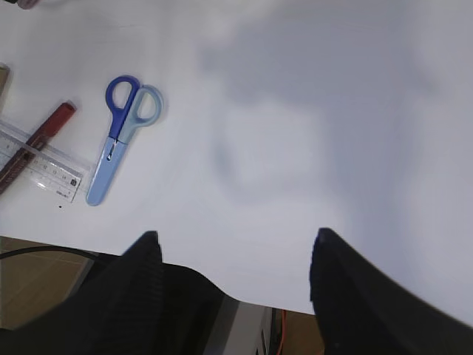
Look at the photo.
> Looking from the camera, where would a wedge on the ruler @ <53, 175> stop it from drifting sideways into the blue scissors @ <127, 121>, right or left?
right
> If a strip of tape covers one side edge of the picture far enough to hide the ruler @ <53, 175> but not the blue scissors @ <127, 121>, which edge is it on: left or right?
left
